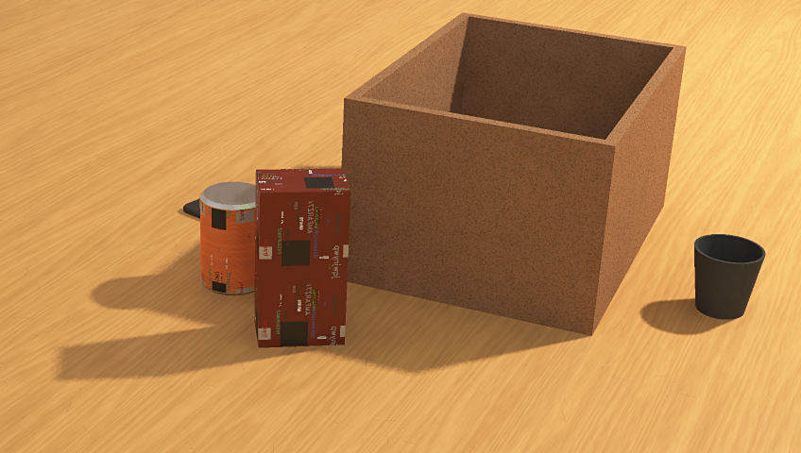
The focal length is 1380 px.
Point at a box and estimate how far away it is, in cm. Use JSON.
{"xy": [301, 257], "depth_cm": 139.0}
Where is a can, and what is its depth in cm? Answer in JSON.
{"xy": [228, 238], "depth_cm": 149.7}
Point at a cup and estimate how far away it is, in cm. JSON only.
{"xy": [725, 274], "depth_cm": 150.7}
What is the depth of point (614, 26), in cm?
262.4
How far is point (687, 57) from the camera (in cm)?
246.6
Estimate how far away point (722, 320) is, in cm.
153.7
